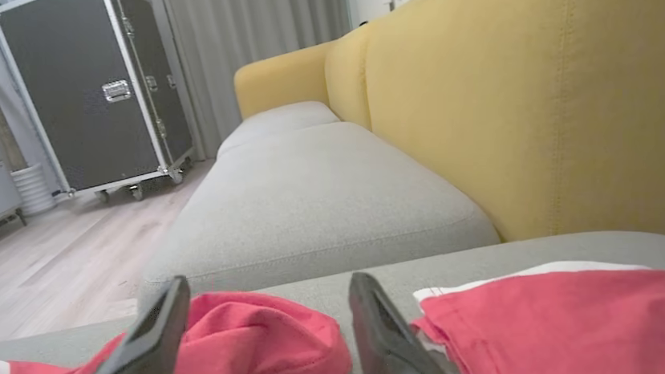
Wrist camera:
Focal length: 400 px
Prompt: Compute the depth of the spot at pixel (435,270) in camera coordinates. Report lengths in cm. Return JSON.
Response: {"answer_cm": 39.3}

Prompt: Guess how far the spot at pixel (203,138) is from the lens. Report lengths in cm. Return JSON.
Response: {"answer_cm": 351.9}

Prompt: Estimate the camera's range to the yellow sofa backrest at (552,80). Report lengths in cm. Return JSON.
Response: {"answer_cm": 51.7}

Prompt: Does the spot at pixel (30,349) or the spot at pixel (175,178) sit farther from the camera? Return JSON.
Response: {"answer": "spot at pixel (175,178)"}

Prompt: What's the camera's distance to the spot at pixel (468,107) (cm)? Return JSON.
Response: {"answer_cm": 70.1}

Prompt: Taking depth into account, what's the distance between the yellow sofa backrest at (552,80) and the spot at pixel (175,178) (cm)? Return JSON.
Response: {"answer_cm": 251.5}

